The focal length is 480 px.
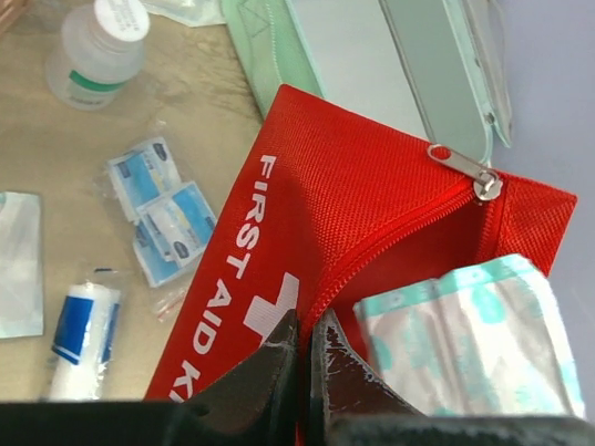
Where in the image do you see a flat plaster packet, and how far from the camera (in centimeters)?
[470, 334], 13.6 centimeters

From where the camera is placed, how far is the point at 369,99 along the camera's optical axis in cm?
51.5

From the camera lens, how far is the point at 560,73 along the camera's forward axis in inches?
25.93

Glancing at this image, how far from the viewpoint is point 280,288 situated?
0.165m

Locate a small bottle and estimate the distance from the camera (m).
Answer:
[93,52], 0.277 m

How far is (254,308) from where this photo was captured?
0.571 feet

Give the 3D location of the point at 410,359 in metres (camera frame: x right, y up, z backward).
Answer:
(0.035, -0.042, -0.143)

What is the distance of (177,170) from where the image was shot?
0.377m

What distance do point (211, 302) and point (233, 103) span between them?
0.261m

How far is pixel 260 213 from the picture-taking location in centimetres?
18.5

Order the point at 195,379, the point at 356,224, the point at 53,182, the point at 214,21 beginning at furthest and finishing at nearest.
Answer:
the point at 214,21 → the point at 53,182 → the point at 195,379 → the point at 356,224

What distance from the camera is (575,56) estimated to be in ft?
2.113

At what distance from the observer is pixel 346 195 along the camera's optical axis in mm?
152

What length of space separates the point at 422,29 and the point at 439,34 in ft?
0.071

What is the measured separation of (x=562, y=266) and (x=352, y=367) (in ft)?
2.056

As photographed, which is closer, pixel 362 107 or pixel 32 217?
pixel 32 217

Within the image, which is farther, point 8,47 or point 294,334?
point 8,47

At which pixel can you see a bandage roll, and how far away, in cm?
[82,323], 30.1 cm

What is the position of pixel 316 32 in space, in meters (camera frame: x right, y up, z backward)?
(0.020, 0.189, -0.478)

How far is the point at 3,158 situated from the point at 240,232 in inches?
8.05
